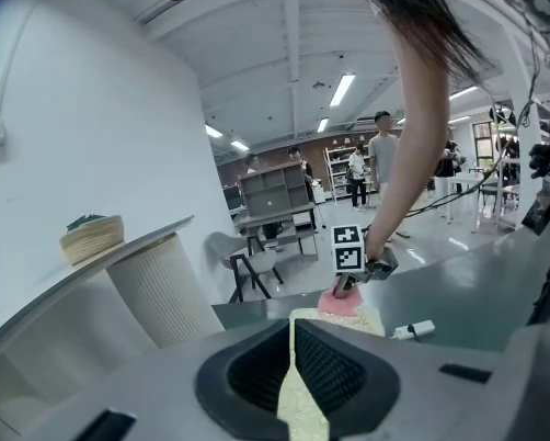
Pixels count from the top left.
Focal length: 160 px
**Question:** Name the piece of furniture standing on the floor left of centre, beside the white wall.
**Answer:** a grey chair

**Question:** Estimate how far from the lens the cloth near [339, 302] is. Report lengths in centimetres. Just the number.
**Answer:** 39.2

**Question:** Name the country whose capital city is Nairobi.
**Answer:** Nairobi is the capital of Kenya.

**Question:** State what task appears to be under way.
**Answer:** A pale yellow cloth is being handled on a table with grippers.

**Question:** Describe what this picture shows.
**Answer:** A wide-angle view from a gripper shows its black jaws holding a pale yellow cloth over a dark table, with a person's arm reaching in and several people in a large room behind.

